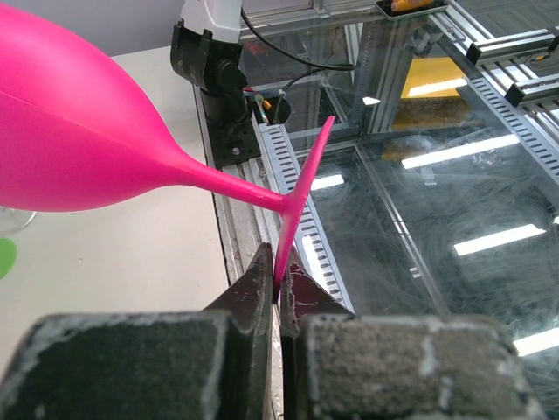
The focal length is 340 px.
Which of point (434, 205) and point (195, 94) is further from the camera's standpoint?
point (195, 94)

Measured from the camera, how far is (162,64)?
0.65 m

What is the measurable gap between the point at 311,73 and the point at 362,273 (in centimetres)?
38.4

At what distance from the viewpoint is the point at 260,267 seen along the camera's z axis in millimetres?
113

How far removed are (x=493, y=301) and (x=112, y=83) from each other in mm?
425

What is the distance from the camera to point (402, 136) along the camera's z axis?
521 millimetres

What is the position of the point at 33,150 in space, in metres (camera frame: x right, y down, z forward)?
(-0.082, -0.020, 0.111)

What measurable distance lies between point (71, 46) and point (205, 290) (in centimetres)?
32.3

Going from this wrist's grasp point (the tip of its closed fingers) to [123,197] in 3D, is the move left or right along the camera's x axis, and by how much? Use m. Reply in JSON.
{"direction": "left", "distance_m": 0.060}

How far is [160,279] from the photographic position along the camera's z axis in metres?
0.41

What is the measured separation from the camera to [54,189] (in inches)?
4.78

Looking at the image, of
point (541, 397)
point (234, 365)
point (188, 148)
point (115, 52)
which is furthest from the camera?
point (115, 52)

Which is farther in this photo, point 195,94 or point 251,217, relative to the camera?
point 195,94

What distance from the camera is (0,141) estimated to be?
10.8 centimetres

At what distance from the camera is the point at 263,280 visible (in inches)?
3.96

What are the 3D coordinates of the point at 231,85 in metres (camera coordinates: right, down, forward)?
(-0.067, -0.166, 0.449)

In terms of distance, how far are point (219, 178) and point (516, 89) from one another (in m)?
0.60

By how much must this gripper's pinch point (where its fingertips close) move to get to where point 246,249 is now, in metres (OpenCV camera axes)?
(-0.042, 0.030, 0.277)

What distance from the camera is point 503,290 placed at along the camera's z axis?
15.25 inches

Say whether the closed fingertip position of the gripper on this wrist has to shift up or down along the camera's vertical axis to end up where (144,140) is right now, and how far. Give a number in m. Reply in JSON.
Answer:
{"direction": "up", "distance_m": 0.044}

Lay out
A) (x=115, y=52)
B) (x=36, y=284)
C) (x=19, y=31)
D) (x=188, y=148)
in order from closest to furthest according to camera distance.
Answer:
1. (x=19, y=31)
2. (x=36, y=284)
3. (x=188, y=148)
4. (x=115, y=52)

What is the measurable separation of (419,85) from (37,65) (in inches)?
23.63

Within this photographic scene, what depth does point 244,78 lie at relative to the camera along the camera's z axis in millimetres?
461

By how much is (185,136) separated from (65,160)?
0.44 metres

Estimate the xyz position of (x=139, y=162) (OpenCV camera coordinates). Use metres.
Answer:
(-0.053, -0.018, 0.125)

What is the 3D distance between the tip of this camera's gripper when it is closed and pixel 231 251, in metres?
0.28
